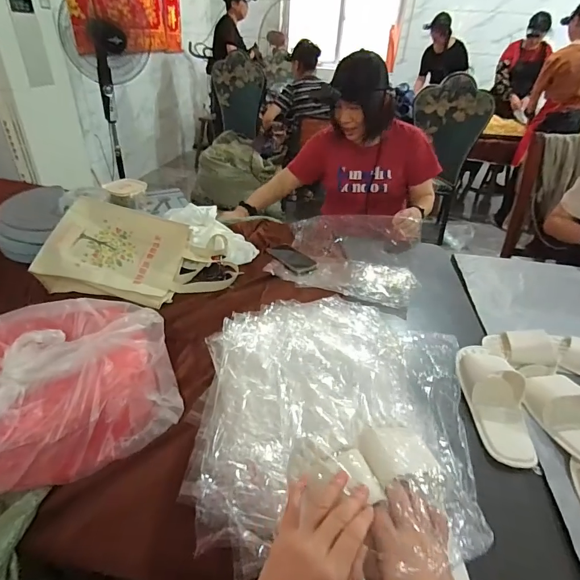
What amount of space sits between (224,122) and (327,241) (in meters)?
1.926

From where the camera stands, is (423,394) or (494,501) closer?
(423,394)

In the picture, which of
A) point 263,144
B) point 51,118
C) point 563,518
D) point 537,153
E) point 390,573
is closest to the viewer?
point 390,573

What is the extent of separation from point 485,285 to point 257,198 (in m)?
0.782

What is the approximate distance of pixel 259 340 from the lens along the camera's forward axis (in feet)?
2.199

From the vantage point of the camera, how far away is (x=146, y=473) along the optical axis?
52.0cm

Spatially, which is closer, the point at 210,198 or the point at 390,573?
the point at 390,573

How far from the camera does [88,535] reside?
1.515 feet

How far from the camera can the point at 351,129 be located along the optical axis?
3.905 feet

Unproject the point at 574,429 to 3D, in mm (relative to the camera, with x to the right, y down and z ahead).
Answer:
(467, 230, 624)

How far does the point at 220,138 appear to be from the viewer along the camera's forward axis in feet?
8.354

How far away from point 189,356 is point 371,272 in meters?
0.499

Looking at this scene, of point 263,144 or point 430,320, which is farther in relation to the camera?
point 263,144

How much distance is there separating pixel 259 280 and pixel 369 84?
2.231ft

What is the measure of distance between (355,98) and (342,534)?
113.8 cm

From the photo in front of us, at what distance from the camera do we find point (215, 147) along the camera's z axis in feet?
8.025

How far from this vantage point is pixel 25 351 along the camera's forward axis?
50.5cm

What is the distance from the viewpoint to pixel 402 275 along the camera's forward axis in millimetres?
986

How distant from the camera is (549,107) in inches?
84.73

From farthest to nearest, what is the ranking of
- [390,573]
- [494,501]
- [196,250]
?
[196,250]
[494,501]
[390,573]

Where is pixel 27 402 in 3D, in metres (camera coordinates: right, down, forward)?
(-0.336, 0.144, 0.485)

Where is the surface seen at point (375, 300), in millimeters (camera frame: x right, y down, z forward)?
(203, 25, 906)

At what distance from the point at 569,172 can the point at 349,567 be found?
1.506 m
